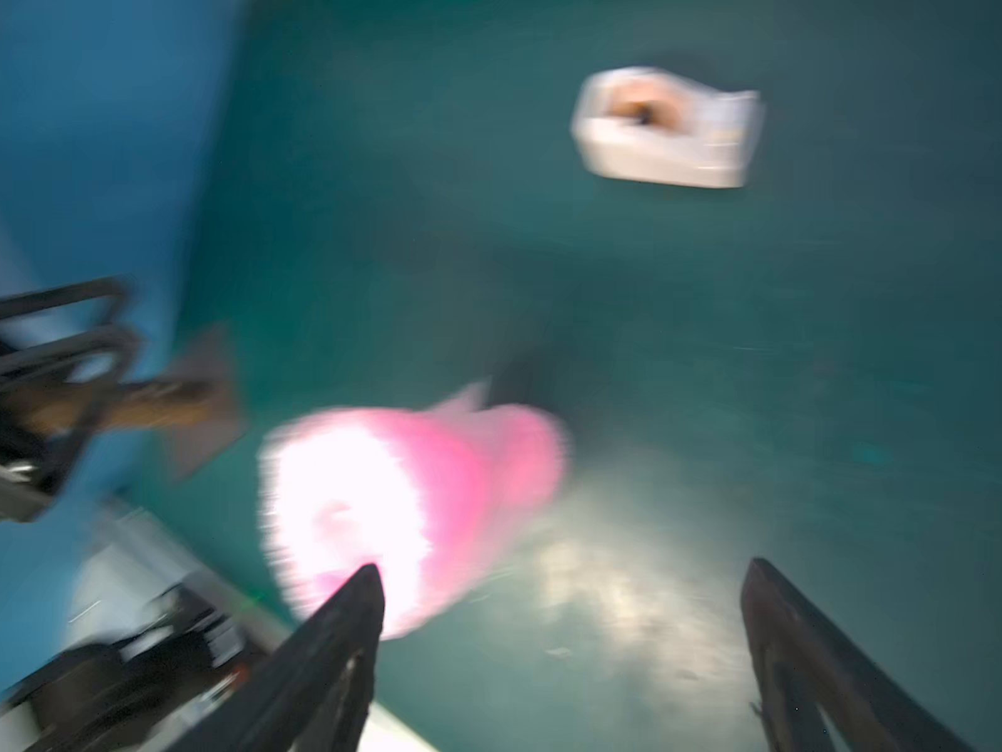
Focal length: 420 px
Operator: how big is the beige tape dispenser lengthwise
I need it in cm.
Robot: Around 15.4 cm long.
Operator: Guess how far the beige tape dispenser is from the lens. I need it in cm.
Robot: The beige tape dispenser sits about 30.1 cm away.
